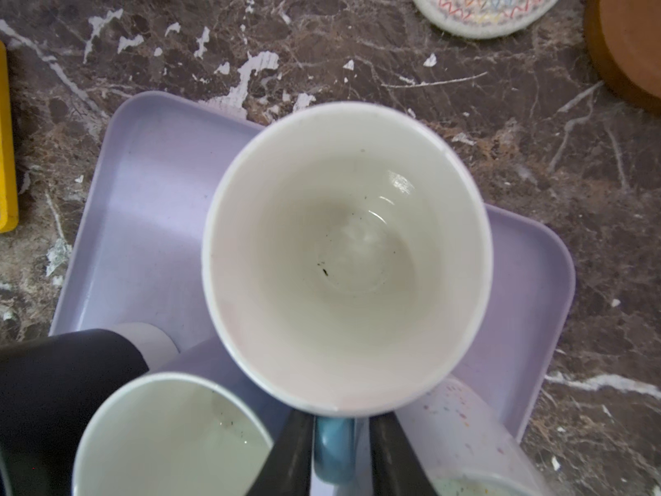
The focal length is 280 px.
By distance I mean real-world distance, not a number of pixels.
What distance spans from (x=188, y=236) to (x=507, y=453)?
0.206 meters

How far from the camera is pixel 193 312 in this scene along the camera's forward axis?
0.647 ft

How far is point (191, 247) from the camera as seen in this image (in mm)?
197

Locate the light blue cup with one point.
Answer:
[345,257]

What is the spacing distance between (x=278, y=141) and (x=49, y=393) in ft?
0.445

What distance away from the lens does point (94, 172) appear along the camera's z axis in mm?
192

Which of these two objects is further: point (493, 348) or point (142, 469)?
point (493, 348)

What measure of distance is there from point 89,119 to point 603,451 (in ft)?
1.326

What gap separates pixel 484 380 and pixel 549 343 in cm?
4.2

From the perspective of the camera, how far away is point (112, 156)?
7.74 inches

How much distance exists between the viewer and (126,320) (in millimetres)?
204

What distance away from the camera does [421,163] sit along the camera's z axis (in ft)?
0.277

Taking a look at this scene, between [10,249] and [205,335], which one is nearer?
[205,335]

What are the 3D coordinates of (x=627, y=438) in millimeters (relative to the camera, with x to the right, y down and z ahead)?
(182, 109, 163)

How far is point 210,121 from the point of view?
19.3 centimetres

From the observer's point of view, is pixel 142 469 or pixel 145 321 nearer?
pixel 142 469

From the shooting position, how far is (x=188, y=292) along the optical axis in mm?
198

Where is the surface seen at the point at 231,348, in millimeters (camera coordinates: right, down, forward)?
(-28, 27, 82)
